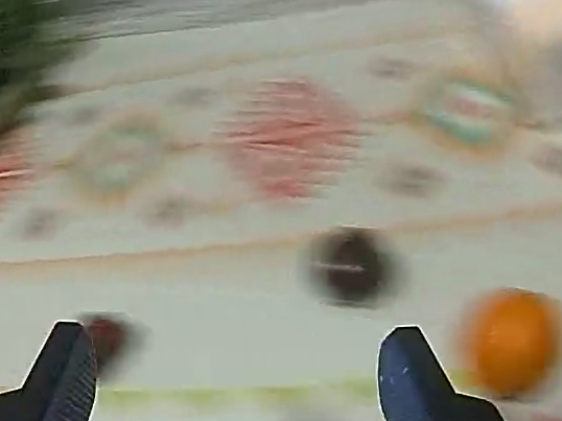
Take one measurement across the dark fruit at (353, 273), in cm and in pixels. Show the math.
Real size ≈ 2.9 cm
Endpoints: (353, 229), (353, 306)
Size in pixels = 306 − 229 = 77 px
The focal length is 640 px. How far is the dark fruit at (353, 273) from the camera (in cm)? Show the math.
Distance from the camera = focal length × real size ÷ size in pixels = 640 × 2.9 ÷ 77 = 24.1 cm
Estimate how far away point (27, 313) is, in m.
0.282
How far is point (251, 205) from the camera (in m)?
0.298
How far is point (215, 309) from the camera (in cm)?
25.9
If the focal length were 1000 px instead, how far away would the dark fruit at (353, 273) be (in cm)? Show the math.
Distance from the camera = focal length × real size ÷ size in pixels = 1000 × 2.9 ÷ 77 = 37.7 cm
